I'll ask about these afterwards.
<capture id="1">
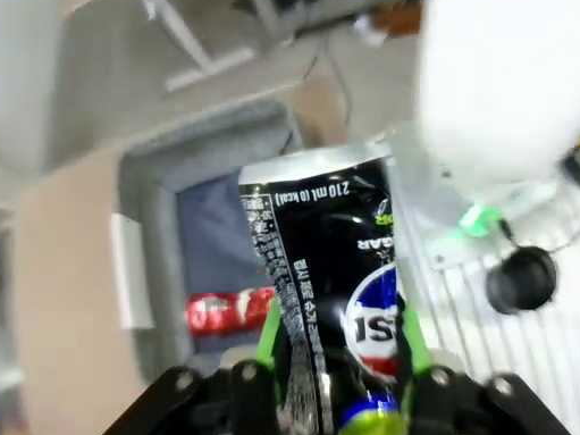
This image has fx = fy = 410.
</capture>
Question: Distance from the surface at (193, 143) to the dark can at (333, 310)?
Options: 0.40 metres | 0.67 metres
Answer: 0.40 metres

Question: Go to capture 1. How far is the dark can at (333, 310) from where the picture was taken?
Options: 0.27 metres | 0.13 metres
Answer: 0.13 metres

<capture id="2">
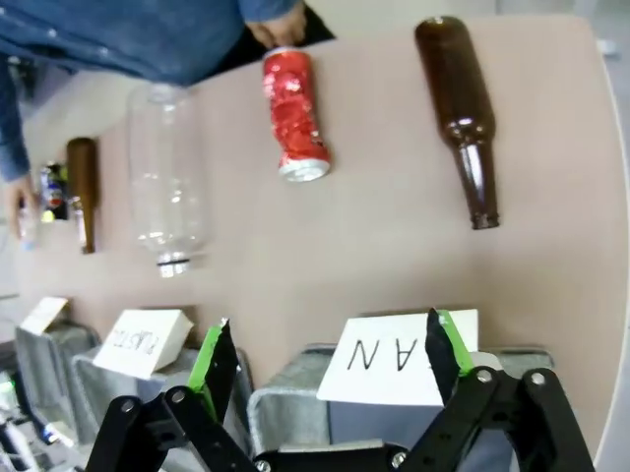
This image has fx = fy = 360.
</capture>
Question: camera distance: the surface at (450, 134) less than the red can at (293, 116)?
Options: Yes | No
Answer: Yes

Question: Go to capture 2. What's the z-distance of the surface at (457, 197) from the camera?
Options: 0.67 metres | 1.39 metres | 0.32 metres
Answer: 0.32 metres

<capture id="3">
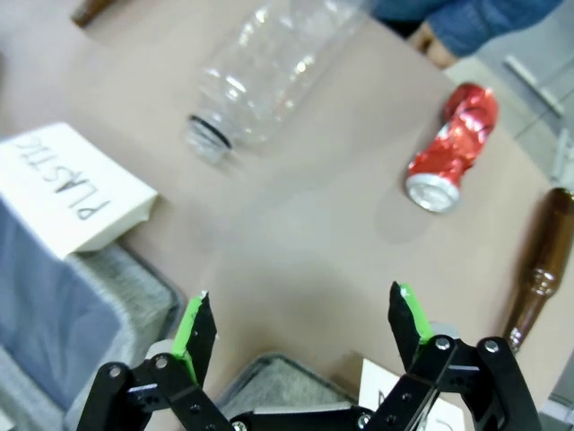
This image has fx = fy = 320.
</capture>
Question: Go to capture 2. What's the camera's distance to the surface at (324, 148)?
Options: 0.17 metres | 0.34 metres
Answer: 0.34 metres

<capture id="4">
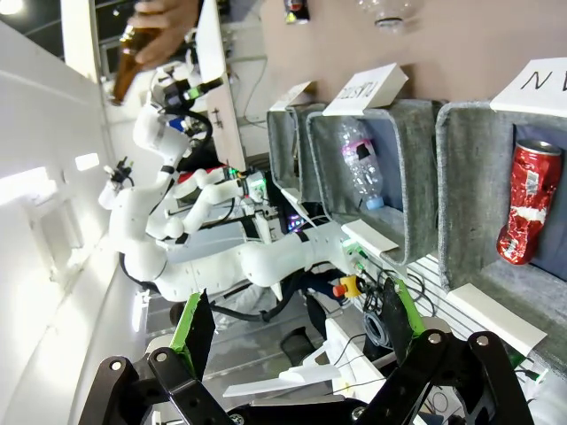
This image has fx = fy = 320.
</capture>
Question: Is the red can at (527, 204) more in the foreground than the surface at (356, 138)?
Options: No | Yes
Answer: Yes

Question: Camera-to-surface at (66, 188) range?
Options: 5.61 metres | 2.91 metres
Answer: 2.91 metres

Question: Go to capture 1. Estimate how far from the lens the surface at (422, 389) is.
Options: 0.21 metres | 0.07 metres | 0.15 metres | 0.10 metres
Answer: 0.10 metres

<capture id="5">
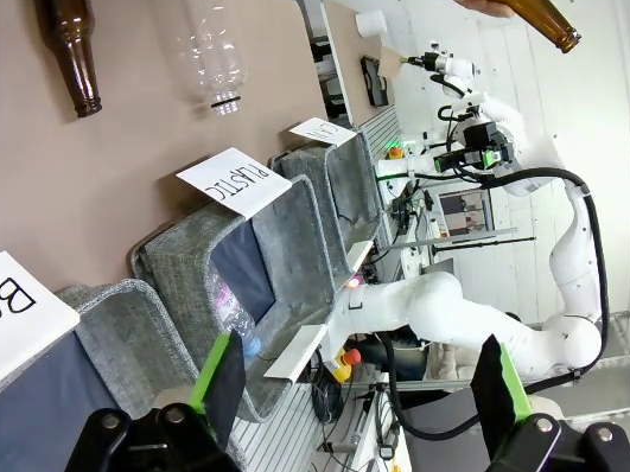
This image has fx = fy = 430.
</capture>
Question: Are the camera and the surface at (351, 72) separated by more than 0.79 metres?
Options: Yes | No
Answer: Yes

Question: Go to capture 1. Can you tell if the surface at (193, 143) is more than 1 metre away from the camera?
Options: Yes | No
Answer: No

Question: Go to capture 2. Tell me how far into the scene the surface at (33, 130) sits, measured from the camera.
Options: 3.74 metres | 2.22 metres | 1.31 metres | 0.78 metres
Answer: 2.22 metres

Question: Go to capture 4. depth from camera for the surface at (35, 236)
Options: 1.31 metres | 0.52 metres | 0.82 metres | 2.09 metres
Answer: 2.09 metres

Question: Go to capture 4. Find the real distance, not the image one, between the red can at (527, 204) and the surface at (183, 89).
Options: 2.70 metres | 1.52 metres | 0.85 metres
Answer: 0.85 metres

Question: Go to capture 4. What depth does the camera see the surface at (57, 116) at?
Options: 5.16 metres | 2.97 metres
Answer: 2.97 metres

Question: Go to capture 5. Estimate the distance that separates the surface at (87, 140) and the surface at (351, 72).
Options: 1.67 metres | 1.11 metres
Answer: 1.67 metres

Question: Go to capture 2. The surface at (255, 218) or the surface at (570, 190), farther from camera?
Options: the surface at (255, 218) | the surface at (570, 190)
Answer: the surface at (255, 218)

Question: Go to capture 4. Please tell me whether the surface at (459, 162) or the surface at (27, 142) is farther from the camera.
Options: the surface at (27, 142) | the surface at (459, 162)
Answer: the surface at (27, 142)

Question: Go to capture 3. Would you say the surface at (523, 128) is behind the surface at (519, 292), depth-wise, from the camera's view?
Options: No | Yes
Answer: Yes

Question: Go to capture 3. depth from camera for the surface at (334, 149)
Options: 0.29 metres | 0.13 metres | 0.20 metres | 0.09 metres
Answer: 0.29 metres

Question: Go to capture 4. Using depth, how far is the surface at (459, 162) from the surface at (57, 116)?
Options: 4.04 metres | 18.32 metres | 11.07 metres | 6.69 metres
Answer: 4.04 metres

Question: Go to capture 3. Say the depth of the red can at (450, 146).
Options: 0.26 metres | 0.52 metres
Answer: 0.26 metres

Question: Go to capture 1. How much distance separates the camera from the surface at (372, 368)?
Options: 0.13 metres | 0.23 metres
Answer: 0.13 metres

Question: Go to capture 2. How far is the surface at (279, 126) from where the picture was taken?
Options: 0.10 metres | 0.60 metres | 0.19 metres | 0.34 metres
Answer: 0.34 metres

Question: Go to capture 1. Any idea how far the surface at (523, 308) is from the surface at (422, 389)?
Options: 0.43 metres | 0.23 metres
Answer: 0.43 metres

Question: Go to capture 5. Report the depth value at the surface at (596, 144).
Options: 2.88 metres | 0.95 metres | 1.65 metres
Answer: 2.88 metres

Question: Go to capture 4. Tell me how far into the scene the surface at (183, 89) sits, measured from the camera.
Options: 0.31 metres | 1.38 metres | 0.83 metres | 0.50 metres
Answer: 0.83 metres

